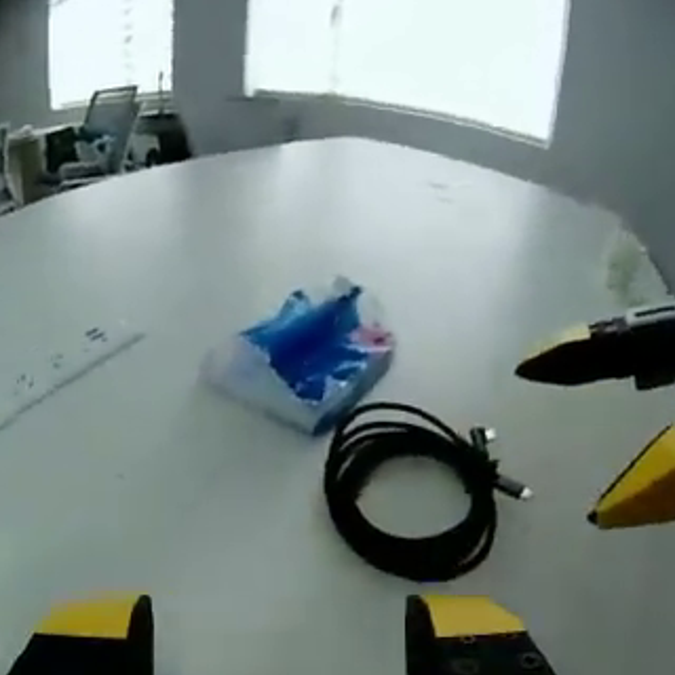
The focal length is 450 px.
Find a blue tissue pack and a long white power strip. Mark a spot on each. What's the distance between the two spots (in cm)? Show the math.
Blue tissue pack: pixel (304, 349), depth ≈ 31.4 cm
Long white power strip: pixel (7, 406), depth ≈ 29.5 cm
Gap in the image plane ≈ 23.6 cm
Depth gap = 31.4 - 29.5 = 1.9 cm
Distance = sqrt(gap in the image plane^2 + depth gap^2) = sqrt(23.6^2 + 1.9^2) = 23.7 cm
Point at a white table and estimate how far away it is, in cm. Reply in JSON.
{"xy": [171, 252], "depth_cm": 49.4}
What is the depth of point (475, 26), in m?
1.425
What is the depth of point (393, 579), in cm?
20.8
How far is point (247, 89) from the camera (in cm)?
211.6
